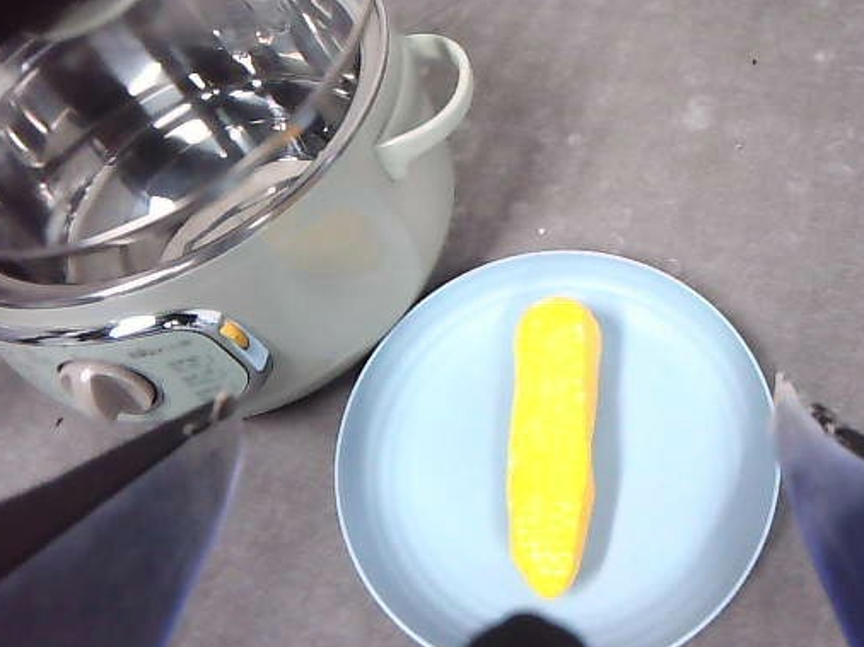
Q: Would pulling the plate located at column 688, row 374 to the right bring it closer to the centre of the photo? Answer in JSON.
A: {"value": "no"}
Q: If the picture stays fixed, which way must the frame move to put the plate located at column 688, row 374 in the centre, left or right? Answer in JSON.
A: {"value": "right"}
Q: If the corn located at column 555, row 442 tows the steamer located at column 366, row 253 behind it, which way is the pair heading in the image, right or left? Answer in JSON.
A: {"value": "right"}
Q: Scanning the photo from top to bottom, do you reach the steamer located at column 366, row 253 before the corn located at column 555, row 442? Answer in JSON.
A: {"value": "yes"}
Q: In the camera image, which side of the steamer located at column 366, row 253, right or left, is the one nearer the gripper? Answer in JSON.
A: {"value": "right"}
